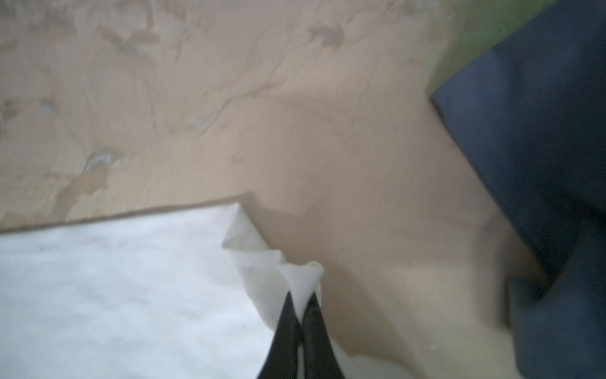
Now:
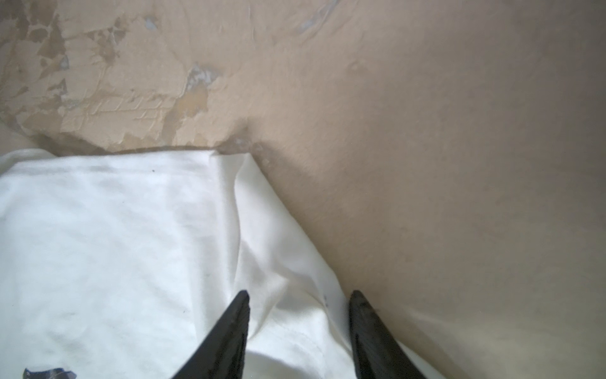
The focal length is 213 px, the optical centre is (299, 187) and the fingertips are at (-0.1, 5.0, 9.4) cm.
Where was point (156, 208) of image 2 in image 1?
[43, 288]
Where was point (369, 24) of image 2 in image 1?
[245, 126]
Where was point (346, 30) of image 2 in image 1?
[229, 129]
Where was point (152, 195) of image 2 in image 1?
[37, 274]
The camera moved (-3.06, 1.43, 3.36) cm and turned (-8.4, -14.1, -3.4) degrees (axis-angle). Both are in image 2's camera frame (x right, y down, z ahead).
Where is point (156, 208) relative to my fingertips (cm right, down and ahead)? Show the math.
In image 1: (43, 288)
Lens distortion: small, but non-square pixels can throw off triangulation
Estimated depth ≈ 13.1 cm
Right of the camera = (x - centre x) · depth / focal length = (156 - 299) · 13.1 / 213 = -8.8 cm
Down from the camera = (y - centre y) · depth / focal length = (208 - 187) · 13.1 / 213 = 1.3 cm
From the fingertips = (right, down, depth) - fingertips = (-8.8, 1.3, 13.1) - (-0.1, 5.0, 9.4) = (-8.7, -3.7, 3.7) cm
Between the fingers? no
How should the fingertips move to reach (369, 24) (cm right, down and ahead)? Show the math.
In image 1: (245, 126)
Lens distortion: small
With the camera's turn undone = (245, 126) rotated by (8.4, 14.1, 3.4) degrees = (302, 91)
Parallax in x = 302 - 369 = -67 px
Pixels from centre = 302 - 299 = 3 px
Depth = (focal length · move right - pixels from centre · move ahead) / parallax = (213 · (-3.06) - 3 · 3.36) / (-67) = (-651.78 - 10.08) / (-67) = -661.86 / (-67) = 9.9 cm
Right of the camera ≈ 3.2 cm
Down from the camera ≈ -7.1 cm
From the fingertips = (right, down, depth) - fingertips = (3.2, -7.1, 9.9) - (-0.1, 5.0, 9.4) = (3.3, -12.1, 0.5) cm
Between the fingers? no
